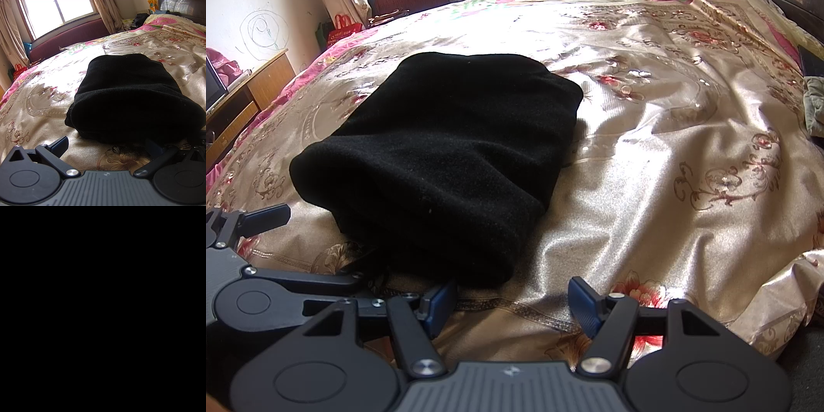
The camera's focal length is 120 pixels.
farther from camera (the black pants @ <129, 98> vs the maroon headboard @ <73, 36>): The maroon headboard
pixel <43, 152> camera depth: 3.2 inches
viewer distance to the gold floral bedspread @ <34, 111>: 13.6 inches
